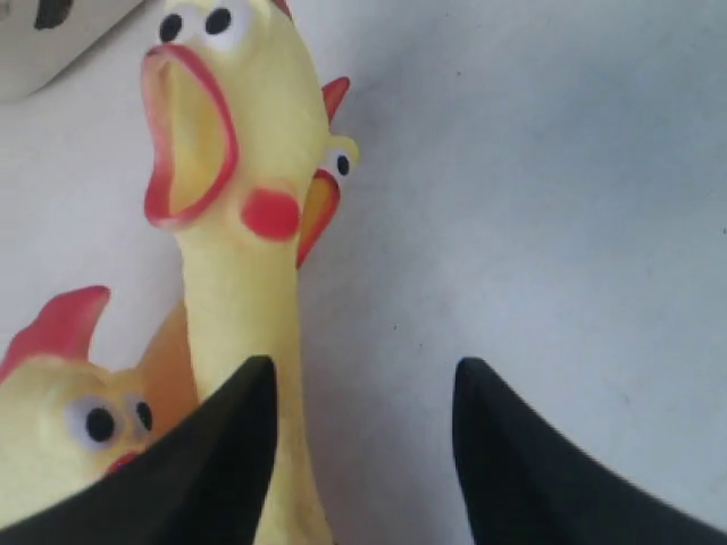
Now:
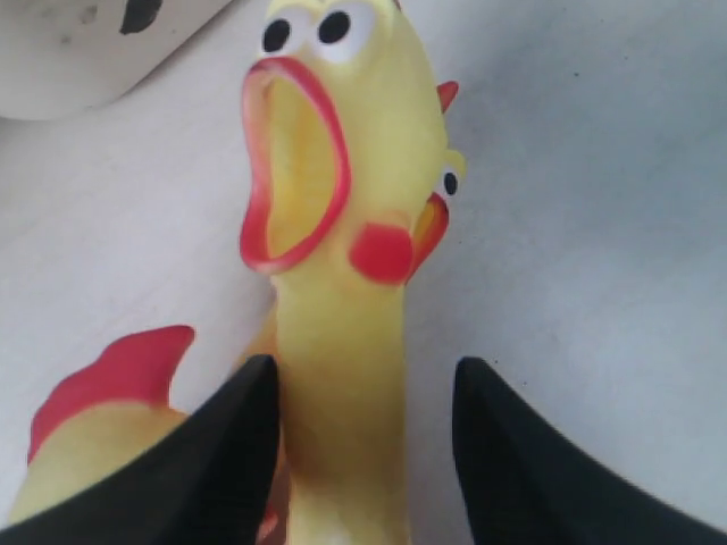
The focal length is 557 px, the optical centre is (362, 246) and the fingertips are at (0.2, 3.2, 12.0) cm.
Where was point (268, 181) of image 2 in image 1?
[169, 152]
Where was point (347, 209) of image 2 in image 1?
[236, 175]
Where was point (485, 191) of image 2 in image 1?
[380, 175]
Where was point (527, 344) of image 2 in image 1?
[422, 310]
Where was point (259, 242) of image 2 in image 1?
[162, 203]
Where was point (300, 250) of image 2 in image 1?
[196, 208]
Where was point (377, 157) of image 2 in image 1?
[259, 135]
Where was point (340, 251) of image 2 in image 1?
[233, 212]
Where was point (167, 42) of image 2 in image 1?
[81, 38]
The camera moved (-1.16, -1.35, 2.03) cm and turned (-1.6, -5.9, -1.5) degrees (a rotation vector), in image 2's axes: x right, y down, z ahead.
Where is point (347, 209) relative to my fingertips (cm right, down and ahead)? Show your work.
Same point in image 1: (236, 175)
Lens distortion: small
Corrected for the turn = (236, 175) rotated by (1.6, 5.9, 1.5) degrees = (297, 158)
Disparity in y = 158 - 209 = -51 px
Pixels from centre = 158 - 246 = -88 px
Depth = (focal length × move down - pixels from centre × move ahead) / disparity = (557 × (-1.35) - (-88) × 2.03) / (-51) = (-751.95 - (-178.64)) / (-51) = -573.31 / (-51) = 11.2 cm
Right of the camera = (x - centre x) × depth / focal length = (347 - 362) × 11.2 / 557 = -0.3 cm
Down from the camera = (y - centre y) × depth / focal length = (209 - 246) × 11.2 / 557 = -0.7 cm
From the fingertips = (right, down, depth) - fingertips = (-0.3, -0.7, 11.2) - (0.2, 3.2, 12.0) = (-0.5, -3.9, -0.8) cm
Between the fingers? no
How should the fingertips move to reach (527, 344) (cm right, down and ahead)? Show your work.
Same point in image 1: (422, 310)
Lens distortion: small
Corrected for the turn = (422, 310) rotated by (1.6, 5.9, 1.5) degrees = (479, 298)
Disparity in x = 479 - 527 = -48 px
Pixels from centre = 479 - 362 = 117 px
Depth = (focal length × move right - pixels from centre × move ahead) / disparity = (557 × (-1.16) - 117 × 2.03) / (-48) = (-646.12 - 237.51) / (-48) = -883.63 / (-48) = 18.4 cm
Right of the camera = (x - centre x) × depth / focal length = (527 - 362) × 18.4 / 557 = 5.5 cm
Down from the camera = (y - centre y) × depth / focal length = (344 - 246) × 18.4 / 557 = 3.2 cm
From the fingertips = (right, down, depth) - fingertips = (5.5, 3.2, 18.4) - (0.2, 3.2, 12.0) = (5.3, 0.0, 6.4) cm
Between the fingers? no
